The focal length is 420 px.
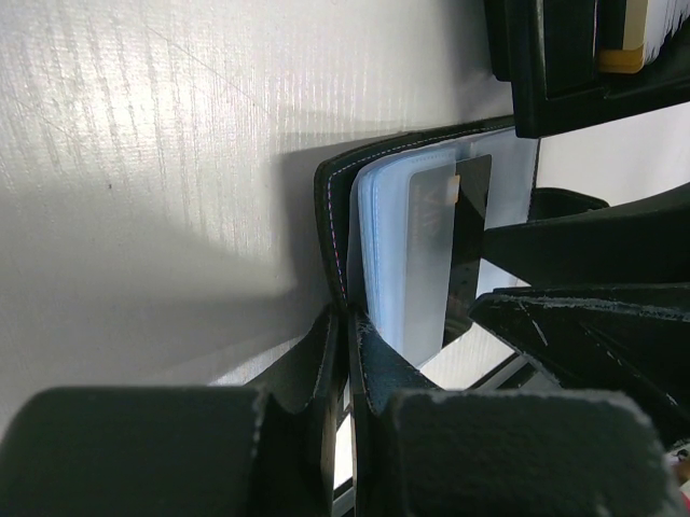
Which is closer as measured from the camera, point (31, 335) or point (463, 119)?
point (31, 335)

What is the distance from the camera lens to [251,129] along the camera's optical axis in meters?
0.113

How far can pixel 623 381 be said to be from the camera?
0.485 feet

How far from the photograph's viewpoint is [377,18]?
0.422ft

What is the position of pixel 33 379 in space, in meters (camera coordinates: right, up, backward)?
(-0.076, -0.030, -0.097)

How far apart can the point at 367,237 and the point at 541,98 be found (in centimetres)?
8.0

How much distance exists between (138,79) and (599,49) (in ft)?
0.488

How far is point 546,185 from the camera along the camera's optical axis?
24.1 centimetres

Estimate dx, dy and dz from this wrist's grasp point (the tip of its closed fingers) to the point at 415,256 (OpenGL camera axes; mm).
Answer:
(23, 15, -9)

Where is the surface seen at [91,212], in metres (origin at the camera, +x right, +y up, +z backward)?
(-0.059, 0.008, -0.093)

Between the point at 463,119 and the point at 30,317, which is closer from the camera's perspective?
the point at 30,317

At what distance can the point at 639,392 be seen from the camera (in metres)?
0.147

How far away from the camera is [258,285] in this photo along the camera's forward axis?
13.1cm

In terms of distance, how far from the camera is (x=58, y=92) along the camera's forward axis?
0.272 feet

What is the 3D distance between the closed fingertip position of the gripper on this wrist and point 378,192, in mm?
41

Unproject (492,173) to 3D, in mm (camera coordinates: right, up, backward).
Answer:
(57, 33, -184)

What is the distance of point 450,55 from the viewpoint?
15.5 centimetres

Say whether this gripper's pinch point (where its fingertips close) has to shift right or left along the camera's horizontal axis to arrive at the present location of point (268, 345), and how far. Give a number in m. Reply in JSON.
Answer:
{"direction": "left", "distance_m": 0.028}

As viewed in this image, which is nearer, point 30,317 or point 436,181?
point 30,317

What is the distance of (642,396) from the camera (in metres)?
0.147

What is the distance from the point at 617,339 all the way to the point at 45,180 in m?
0.167

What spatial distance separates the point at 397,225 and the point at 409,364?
6.1cm

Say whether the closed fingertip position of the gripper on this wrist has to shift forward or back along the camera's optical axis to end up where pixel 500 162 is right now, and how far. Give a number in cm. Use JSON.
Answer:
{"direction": "forward", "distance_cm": 3.7}

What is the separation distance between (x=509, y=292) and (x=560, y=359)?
30 mm

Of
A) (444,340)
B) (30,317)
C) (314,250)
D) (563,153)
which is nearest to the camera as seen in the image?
(30,317)

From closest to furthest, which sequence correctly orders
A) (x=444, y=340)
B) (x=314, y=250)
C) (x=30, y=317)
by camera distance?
(x=30, y=317), (x=314, y=250), (x=444, y=340)
